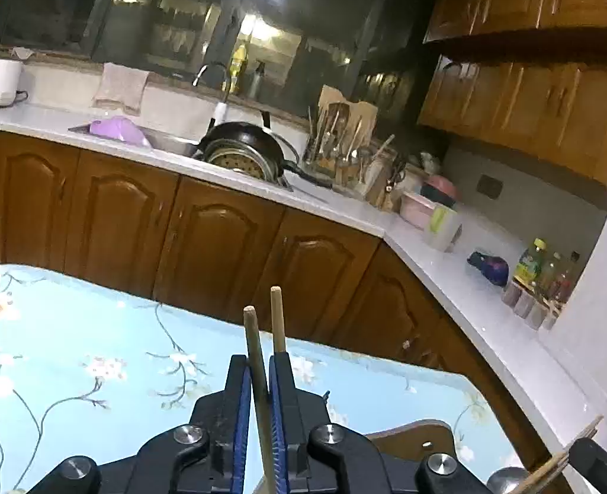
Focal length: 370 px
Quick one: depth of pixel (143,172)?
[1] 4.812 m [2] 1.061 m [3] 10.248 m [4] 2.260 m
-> [2] 1.061 m
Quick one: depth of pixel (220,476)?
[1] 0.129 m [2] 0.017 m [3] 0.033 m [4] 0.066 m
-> [4] 0.066 m
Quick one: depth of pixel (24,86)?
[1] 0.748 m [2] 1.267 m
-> [2] 1.267 m
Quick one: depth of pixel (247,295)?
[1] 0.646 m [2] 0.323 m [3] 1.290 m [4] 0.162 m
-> [3] 1.290 m
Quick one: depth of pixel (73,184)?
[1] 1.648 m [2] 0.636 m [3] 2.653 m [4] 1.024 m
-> [4] 1.024 m
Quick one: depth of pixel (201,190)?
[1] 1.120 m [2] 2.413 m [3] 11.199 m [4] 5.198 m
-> [1] 1.120 m
